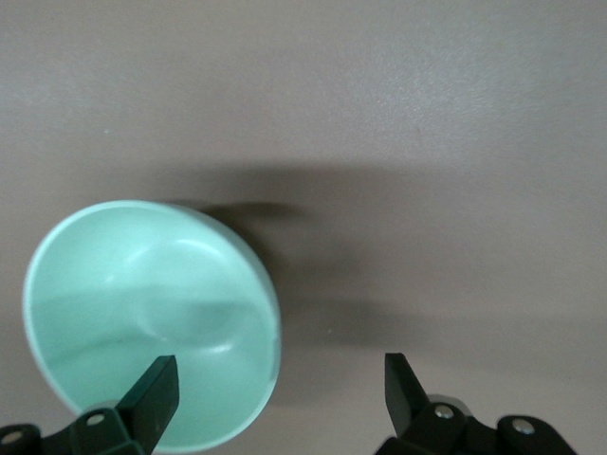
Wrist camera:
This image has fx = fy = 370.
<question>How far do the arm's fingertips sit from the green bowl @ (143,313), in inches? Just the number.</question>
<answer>4.5</answer>
